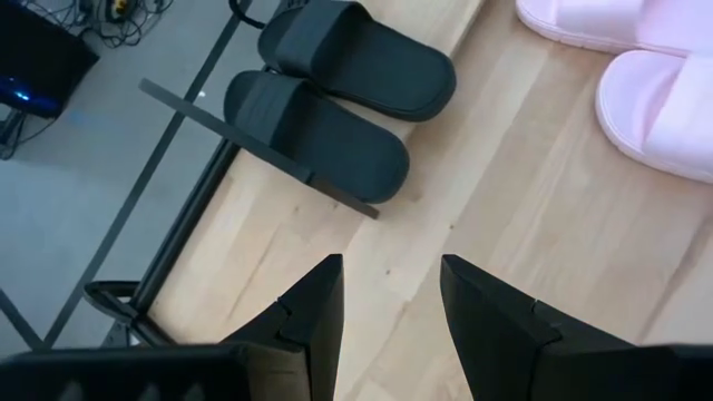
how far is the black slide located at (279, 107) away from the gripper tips Around 297 millimeters
